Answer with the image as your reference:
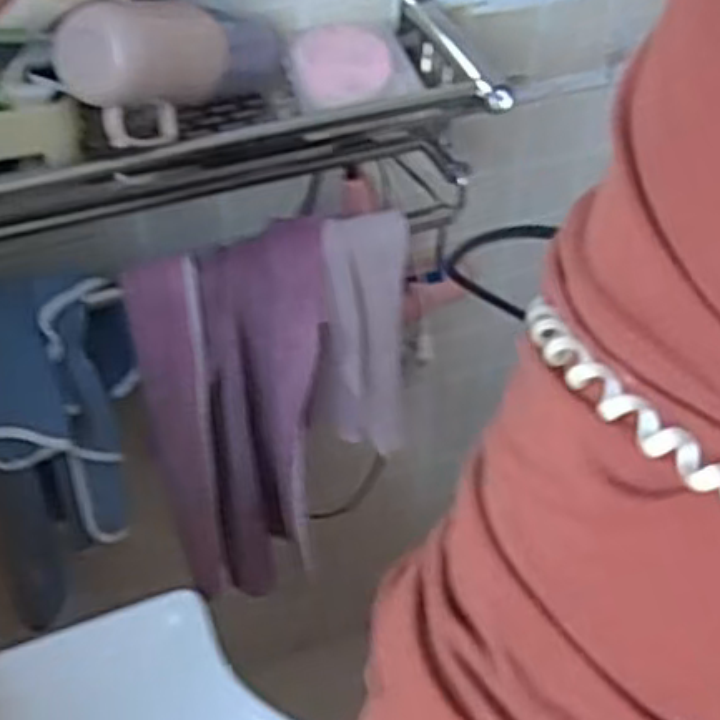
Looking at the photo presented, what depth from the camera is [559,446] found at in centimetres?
24.5

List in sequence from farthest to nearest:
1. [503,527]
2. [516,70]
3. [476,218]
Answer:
[476,218] → [516,70] → [503,527]

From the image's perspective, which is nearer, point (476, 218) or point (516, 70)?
point (516, 70)

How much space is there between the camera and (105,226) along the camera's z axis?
76.6 cm

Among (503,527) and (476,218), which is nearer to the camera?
(503,527)

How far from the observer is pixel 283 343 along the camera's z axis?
0.799 meters

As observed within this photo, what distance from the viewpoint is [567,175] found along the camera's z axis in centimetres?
99.1

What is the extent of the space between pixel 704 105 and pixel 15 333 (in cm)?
59.7

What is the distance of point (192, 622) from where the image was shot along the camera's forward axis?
67.9 cm

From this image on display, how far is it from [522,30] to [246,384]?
0.385 m

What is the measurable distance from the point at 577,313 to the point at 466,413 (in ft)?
3.013

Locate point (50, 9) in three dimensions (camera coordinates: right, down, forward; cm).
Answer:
(-18.6, -21.0, 56.9)

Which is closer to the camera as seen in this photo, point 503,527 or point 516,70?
point 503,527

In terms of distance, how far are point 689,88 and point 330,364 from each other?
24.77 inches

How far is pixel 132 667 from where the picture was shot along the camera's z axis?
0.661 metres

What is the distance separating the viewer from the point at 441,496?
1.263 m

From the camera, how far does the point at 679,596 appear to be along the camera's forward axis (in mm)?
238

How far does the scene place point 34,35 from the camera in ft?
1.925

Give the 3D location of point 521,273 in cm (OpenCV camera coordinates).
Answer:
(17.2, -9.6, 106.6)

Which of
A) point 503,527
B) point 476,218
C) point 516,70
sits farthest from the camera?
point 476,218

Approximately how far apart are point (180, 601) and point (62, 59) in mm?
355

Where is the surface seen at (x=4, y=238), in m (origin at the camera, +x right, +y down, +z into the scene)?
(-0.263, -0.092, 0.731)

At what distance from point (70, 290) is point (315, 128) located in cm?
20.8
